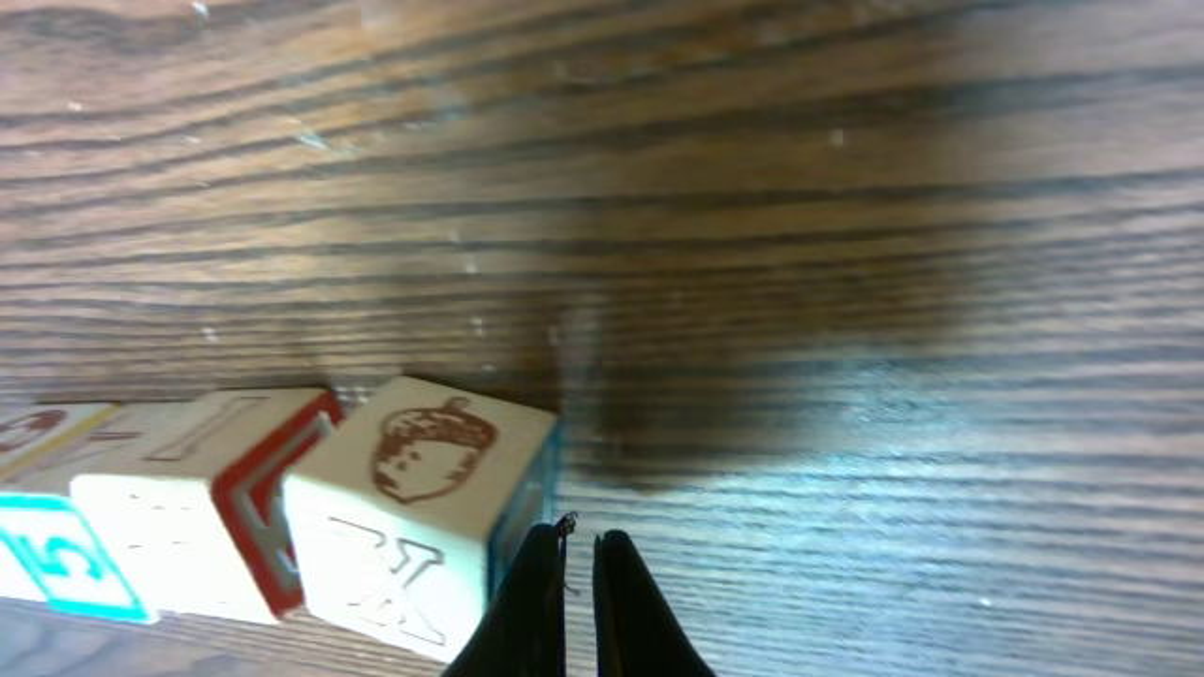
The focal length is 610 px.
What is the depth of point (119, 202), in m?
0.109
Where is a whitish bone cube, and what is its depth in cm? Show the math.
Pixel: (416, 491)
Edges: (369, 634), (451, 390)
Size in the image = sqrt((451 - 369)**2 + (634 - 390)**2) = 257 px
Actual size ~ 3.9 cm
Depth = focal length * actual size / size in the image = 610 * 3.9 / 257 = 9.3 cm
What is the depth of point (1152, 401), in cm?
7.6
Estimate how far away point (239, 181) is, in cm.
10.0
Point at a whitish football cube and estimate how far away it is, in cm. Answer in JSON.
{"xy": [40, 429], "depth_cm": 12.7}
